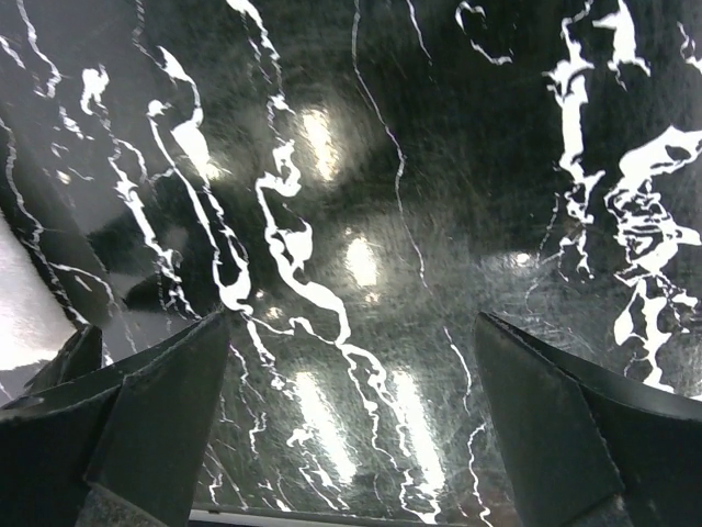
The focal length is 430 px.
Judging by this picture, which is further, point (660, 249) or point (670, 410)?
point (660, 249)

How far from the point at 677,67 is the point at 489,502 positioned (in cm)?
22.6

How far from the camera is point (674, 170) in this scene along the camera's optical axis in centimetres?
13.8

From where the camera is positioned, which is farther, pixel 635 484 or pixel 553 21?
pixel 553 21

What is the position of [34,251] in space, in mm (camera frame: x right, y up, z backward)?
(-183, 9, -242)

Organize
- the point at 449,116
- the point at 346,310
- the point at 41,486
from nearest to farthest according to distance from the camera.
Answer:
the point at 41,486, the point at 449,116, the point at 346,310

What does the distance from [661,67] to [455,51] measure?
6.1 cm

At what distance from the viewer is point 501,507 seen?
0.24 metres

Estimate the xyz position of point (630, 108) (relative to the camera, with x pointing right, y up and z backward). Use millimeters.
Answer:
(86, 50, -133)

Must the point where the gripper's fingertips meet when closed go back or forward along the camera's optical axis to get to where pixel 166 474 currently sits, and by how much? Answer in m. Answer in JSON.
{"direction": "back", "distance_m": 0.049}

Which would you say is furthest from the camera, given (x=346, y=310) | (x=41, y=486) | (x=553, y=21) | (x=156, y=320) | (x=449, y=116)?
(x=156, y=320)

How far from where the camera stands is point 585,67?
131 millimetres

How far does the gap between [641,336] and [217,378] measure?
0.528ft

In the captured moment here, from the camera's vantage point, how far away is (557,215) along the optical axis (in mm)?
155

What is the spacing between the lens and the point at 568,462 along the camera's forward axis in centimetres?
8.5

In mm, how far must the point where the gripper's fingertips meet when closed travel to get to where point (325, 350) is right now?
74

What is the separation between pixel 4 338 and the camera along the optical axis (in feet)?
0.79

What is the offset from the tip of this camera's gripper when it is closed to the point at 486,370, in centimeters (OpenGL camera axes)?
(4.4, -1.4, 1.1)

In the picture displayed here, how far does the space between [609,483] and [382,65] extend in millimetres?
133

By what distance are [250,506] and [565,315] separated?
269mm

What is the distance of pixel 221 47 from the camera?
158 millimetres

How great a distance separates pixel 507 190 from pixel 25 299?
10.35 inches

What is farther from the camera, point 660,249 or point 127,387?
point 660,249

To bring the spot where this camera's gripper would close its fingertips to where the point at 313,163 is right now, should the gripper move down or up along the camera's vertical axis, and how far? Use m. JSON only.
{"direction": "up", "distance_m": 0.061}

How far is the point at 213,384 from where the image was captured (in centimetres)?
13.2

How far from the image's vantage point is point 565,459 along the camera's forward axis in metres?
0.09

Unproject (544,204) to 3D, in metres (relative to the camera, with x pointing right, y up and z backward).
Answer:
(0.068, 0.023, -0.154)
